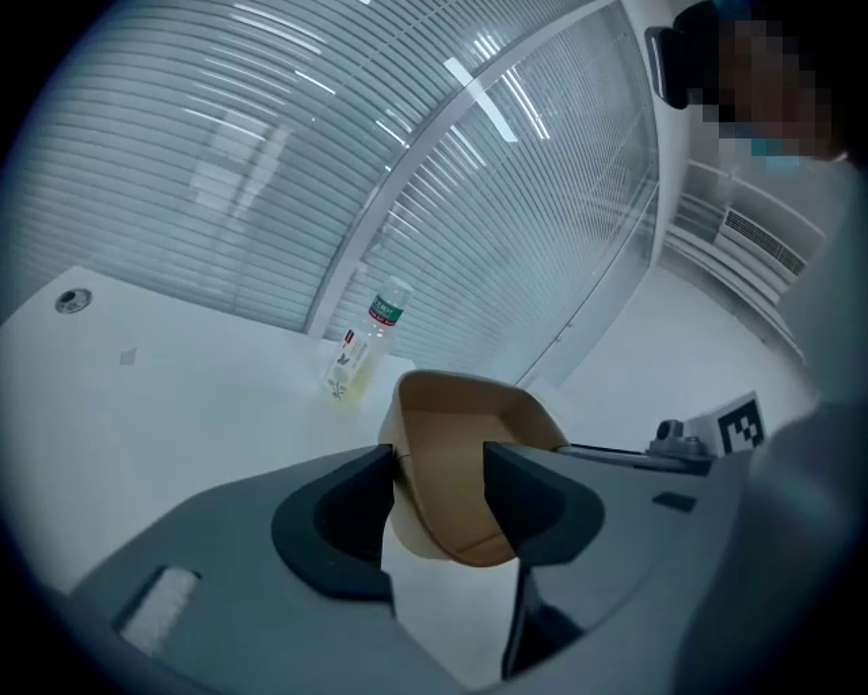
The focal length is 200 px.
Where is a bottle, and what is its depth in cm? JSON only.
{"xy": [366, 344], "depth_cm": 25.3}
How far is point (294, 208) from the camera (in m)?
0.258
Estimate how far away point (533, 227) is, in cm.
52.1
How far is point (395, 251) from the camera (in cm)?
39.6
